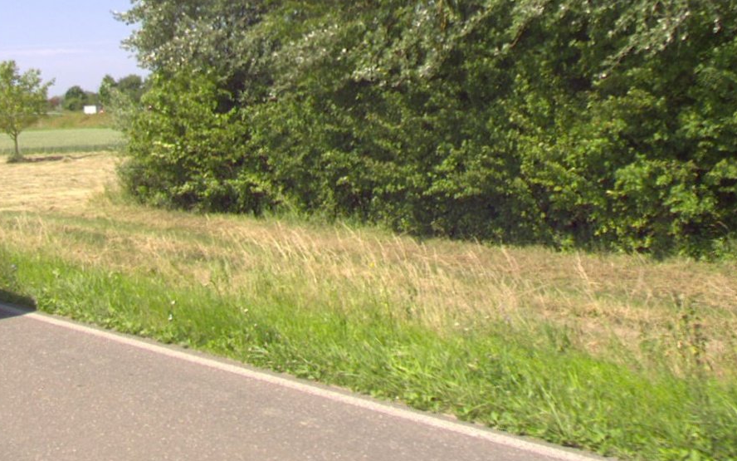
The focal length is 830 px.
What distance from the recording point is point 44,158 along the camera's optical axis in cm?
5752

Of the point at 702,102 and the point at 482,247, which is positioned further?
the point at 482,247

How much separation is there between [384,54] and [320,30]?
1.82 m

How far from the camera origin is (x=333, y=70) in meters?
17.6

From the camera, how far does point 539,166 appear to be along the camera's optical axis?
47.2ft

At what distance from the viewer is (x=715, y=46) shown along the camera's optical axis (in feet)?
42.2

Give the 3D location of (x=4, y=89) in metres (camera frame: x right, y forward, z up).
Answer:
(-23.05, 49.70, 8.52)

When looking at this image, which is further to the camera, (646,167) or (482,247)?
(482,247)

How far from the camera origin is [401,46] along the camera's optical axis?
13791 mm

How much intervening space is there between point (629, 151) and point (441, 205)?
3.57m

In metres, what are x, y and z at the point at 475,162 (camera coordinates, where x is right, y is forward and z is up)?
(1.82, 14.69, 1.17)

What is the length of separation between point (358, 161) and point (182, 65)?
513cm

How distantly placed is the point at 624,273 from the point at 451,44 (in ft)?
13.8

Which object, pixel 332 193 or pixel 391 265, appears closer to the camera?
pixel 391 265

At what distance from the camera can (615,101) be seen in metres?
14.1

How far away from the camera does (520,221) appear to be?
1489 centimetres

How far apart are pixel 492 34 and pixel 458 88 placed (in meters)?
1.52

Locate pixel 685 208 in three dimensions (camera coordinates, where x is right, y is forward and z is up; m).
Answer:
(4.63, 12.92, 0.35)

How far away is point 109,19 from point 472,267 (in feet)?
39.5

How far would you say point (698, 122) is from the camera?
12.8m

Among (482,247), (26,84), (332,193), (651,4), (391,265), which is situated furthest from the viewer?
(26,84)

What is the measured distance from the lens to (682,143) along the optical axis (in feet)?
43.5

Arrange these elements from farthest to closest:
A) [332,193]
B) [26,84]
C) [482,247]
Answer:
[26,84]
[332,193]
[482,247]
